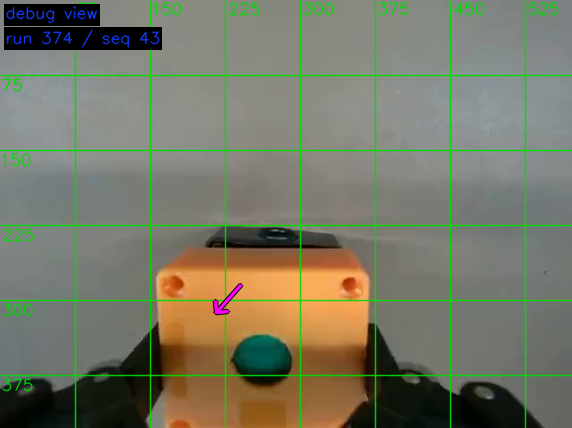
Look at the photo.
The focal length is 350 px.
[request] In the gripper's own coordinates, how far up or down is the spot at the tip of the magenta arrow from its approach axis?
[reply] up by 2.1 cm
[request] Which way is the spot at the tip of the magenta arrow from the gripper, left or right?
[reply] left
